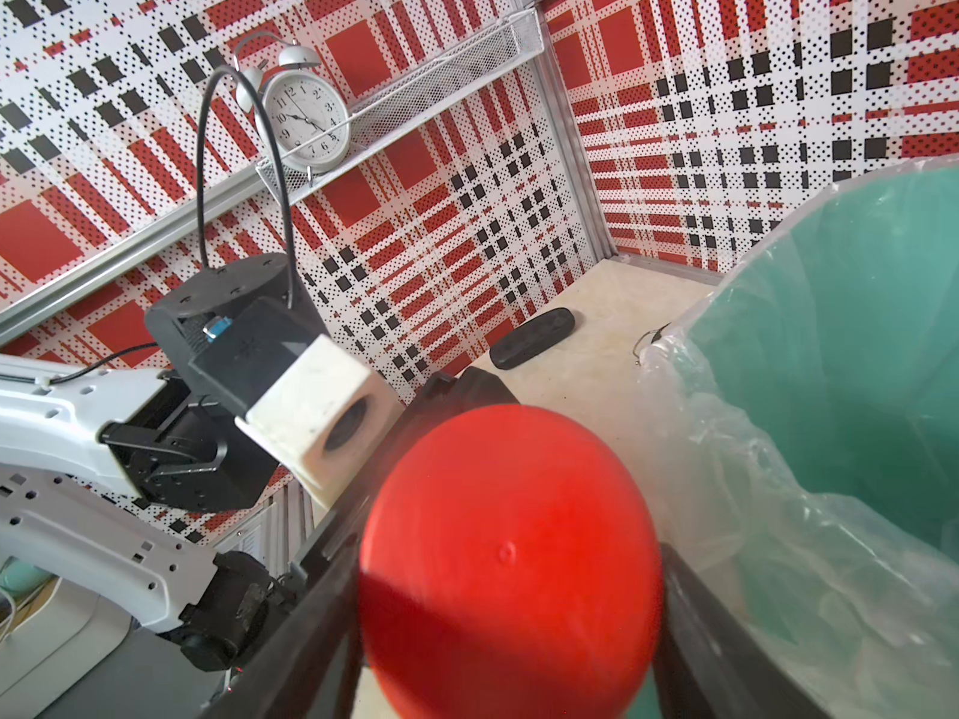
distance gripper fingertips→the bin seen at [920, 312]? Use cm.
Approximately 31.0 centimetres
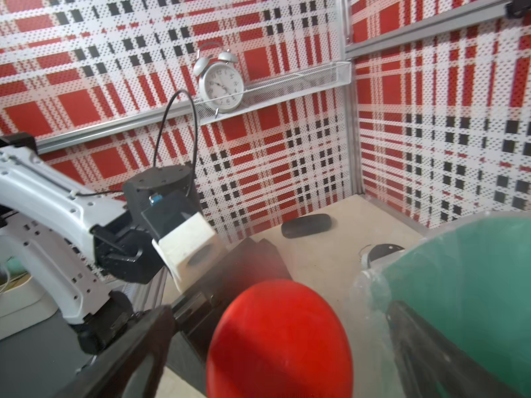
distance gripper fingertips→the red lid? Use cm.
Approximately 0.7 centimetres
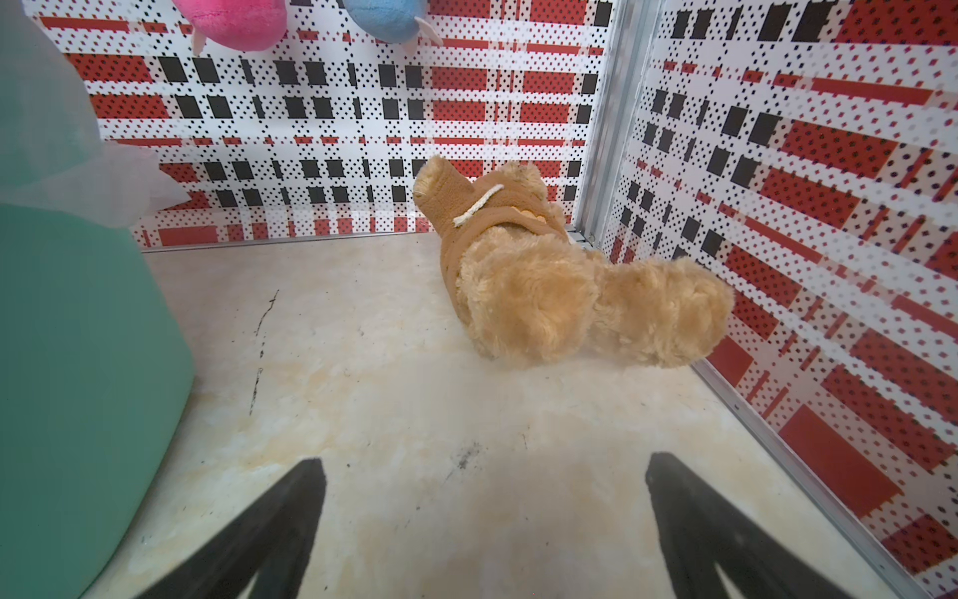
distance gripper fingertips→the brown teddy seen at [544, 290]? Use cm.
Approximately 9.0 centimetres
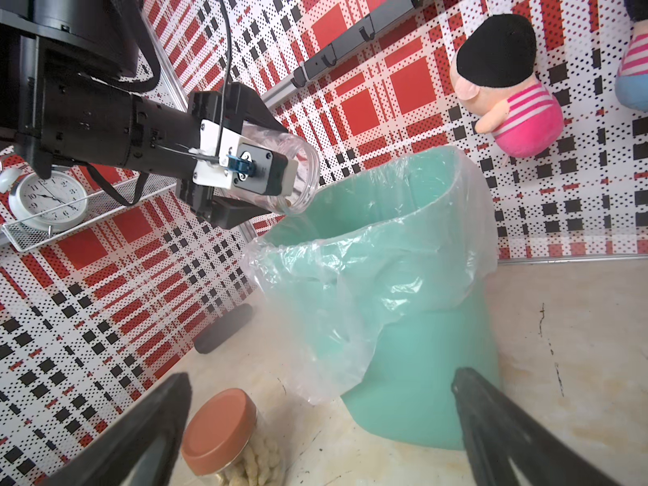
distance gripper fingertips→the teal bin seen at [433, 399]? Use cm.
Approximately 20.8 centimetres
